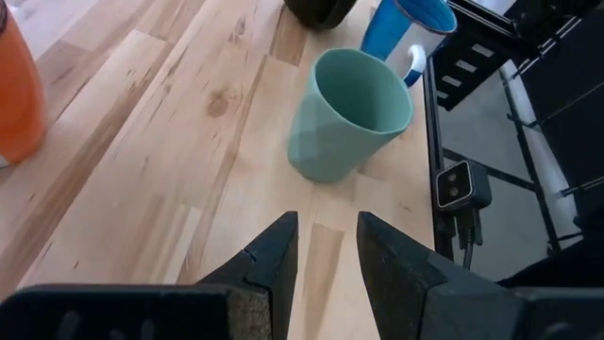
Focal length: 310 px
To center on the orange mug at (22, 94), the arm must translate left.
I need to move sideways to line up with the green mug at (355, 109), and the move is four centimetres right.
The lateral offset of the white blue-rimmed mug at (411, 24) from the gripper fingertips is ten centimetres right.
Along the camera's viewing axis, the orange mug at (22, 94) is eighteen centimetres out.
In the pointing direction, the distance still to close between the jaws and the white blue-rimmed mug at (411, 24) is twenty-six centimetres.
